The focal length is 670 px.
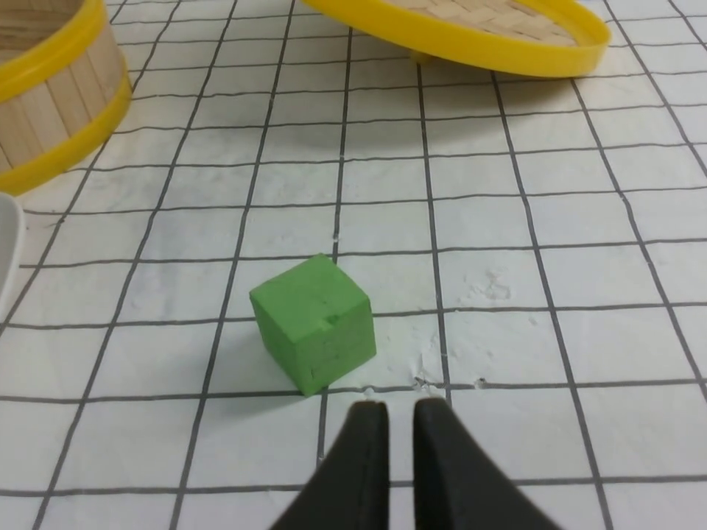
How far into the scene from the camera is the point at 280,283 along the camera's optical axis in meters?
0.26

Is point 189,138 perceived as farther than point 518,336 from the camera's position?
Yes

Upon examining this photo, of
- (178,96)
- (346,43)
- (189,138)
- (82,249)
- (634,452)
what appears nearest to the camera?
(634,452)

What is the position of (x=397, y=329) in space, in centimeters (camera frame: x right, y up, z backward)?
(1.9, -2.8, -28.8)

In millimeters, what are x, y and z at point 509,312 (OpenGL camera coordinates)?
(69, -21, -291)

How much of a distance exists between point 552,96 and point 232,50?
0.778ft

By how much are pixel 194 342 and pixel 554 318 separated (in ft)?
0.52

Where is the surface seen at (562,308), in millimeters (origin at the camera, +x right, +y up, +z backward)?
(92, -19, -291)

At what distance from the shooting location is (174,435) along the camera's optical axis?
258 mm

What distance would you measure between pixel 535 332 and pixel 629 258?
67 mm

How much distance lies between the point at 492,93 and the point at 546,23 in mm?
84

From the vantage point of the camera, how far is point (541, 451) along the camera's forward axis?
24.1 centimetres

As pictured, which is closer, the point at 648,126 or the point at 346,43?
the point at 648,126

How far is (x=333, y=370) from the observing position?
0.870 ft

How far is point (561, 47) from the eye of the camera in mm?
381

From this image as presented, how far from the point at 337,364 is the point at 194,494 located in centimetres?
7.0

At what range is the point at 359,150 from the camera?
15.55 inches

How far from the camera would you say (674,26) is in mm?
487

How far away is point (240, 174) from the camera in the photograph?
0.39 m

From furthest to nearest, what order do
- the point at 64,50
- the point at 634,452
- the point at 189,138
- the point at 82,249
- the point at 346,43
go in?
1. the point at 346,43
2. the point at 189,138
3. the point at 64,50
4. the point at 82,249
5. the point at 634,452

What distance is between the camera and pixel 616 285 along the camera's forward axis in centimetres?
29.8
